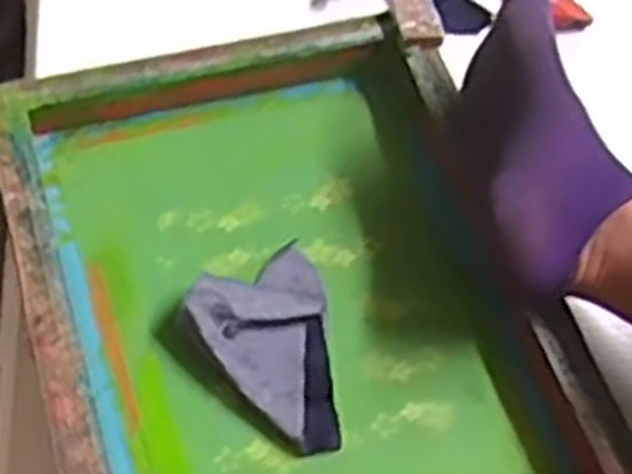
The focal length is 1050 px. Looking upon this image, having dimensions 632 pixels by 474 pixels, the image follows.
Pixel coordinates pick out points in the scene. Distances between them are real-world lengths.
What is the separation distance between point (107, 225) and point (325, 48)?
0.740 feet

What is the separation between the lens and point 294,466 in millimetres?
680

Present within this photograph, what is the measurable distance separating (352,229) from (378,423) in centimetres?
15.7

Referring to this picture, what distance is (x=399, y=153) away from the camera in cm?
82.2

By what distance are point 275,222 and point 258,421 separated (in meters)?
0.16

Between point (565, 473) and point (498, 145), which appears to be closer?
point (565, 473)

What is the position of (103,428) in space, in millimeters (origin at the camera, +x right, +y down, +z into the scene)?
(-140, 126, 676)

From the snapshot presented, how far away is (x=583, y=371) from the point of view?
2.300 ft

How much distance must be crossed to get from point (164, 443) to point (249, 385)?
70 millimetres

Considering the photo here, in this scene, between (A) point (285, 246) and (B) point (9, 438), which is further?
(A) point (285, 246)

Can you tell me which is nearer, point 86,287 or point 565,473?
point 565,473

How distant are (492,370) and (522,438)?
2.04 inches

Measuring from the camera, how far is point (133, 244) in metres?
0.77

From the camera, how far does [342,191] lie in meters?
0.80

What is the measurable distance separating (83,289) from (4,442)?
0.13m

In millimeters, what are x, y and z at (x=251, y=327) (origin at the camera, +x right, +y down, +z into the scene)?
(-45, 63, 720)

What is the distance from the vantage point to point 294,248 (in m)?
0.77

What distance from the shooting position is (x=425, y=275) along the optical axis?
764 mm

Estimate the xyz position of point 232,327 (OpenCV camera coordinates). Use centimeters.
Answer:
(-5.8, 6.2, 71.6)

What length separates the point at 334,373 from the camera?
2.351ft

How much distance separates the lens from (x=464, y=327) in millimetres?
735
